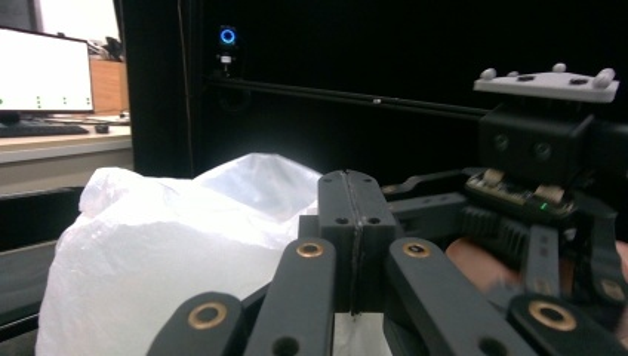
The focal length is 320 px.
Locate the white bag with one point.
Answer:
(171, 245)

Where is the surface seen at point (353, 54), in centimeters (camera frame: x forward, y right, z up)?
(120.0, 15.2, 46.1)

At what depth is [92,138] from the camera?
4.739 feet

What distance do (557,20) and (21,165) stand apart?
1894mm

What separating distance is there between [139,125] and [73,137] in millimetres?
303

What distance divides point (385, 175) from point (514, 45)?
0.578 metres

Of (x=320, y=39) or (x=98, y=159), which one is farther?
(x=98, y=159)

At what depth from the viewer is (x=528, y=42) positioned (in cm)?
94.5

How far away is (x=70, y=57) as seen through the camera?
4.987ft

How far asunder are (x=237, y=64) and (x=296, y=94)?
35.6cm

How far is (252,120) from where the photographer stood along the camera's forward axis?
1466mm

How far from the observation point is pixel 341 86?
1.246 meters

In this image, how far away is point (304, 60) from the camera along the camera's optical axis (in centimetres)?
129.8

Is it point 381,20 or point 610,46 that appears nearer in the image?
point 610,46

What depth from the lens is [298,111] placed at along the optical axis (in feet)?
4.408

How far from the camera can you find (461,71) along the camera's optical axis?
3.423 ft

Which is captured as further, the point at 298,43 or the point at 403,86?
the point at 298,43

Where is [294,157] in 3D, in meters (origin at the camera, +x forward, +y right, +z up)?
(1.401, -0.081, 0.084)
